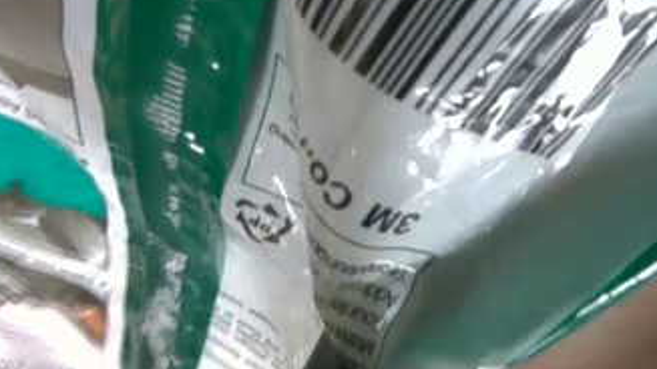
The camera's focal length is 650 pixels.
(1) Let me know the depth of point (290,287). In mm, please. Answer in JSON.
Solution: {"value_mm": 187}
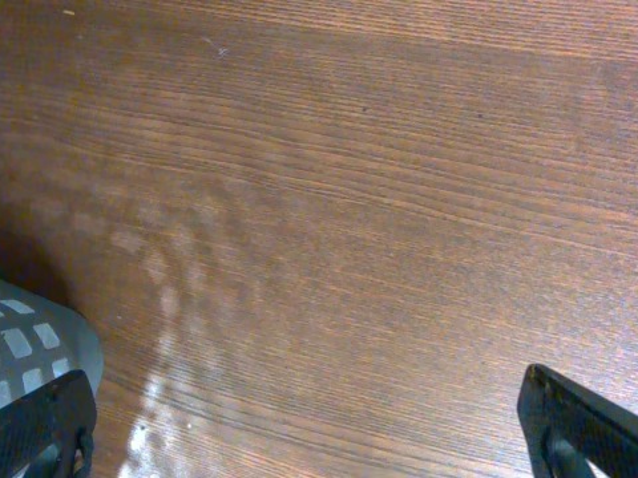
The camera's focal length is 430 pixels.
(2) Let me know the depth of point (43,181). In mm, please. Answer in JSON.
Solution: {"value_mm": 316}
